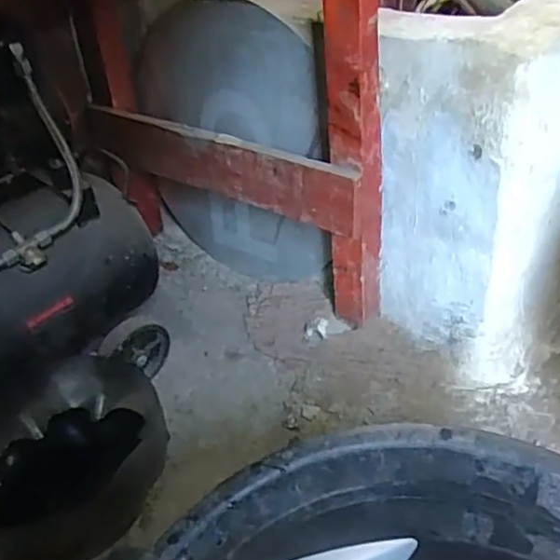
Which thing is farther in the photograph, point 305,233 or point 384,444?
point 305,233

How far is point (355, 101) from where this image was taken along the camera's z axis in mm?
737

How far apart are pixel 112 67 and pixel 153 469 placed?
2.118 ft

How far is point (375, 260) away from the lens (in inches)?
34.94

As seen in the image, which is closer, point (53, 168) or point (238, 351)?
point (53, 168)

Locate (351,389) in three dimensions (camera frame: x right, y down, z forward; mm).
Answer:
(106, 162, 923)

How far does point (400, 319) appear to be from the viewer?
93.3 cm

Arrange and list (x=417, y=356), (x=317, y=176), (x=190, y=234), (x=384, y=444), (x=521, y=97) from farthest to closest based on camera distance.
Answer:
(x=190, y=234), (x=417, y=356), (x=317, y=176), (x=521, y=97), (x=384, y=444)

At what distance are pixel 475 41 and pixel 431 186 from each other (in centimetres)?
19.3

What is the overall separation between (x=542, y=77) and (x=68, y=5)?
0.71 metres

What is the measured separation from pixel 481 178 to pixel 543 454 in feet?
1.21

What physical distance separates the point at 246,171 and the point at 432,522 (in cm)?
53.6

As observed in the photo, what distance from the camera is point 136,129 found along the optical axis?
976 millimetres

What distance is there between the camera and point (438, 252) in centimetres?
86.3

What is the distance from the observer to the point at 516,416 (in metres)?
0.85

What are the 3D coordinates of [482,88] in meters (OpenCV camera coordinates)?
(0.220, -0.209, 0.683)

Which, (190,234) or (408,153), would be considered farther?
(190,234)

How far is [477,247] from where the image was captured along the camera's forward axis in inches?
31.69

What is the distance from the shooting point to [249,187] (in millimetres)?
906

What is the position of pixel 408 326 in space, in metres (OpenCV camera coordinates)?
(0.192, 0.069, 0.930)

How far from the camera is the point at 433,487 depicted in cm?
52.5

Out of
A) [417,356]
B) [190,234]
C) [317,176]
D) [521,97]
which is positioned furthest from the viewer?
[190,234]

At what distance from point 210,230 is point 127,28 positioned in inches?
13.94
